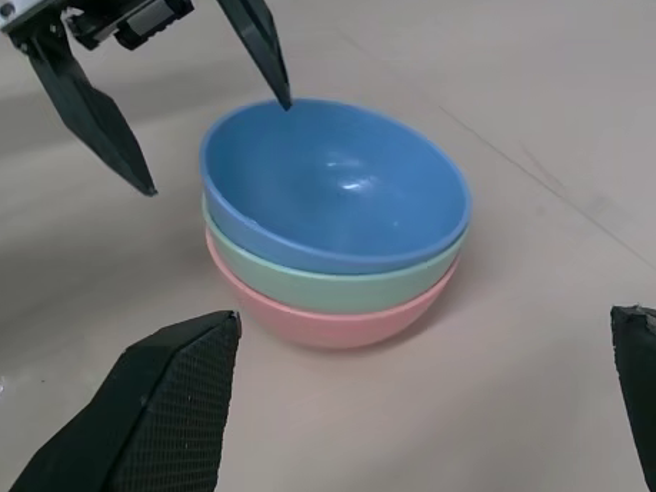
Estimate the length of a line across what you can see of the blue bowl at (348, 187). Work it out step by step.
Physical size: about 13.1 cm
Endpoints: (205, 187), (466, 187)
Size in pixels = 466 - 205 = 261 px
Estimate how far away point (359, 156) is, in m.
0.342
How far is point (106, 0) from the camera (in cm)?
21.8
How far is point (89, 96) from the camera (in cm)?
21.9
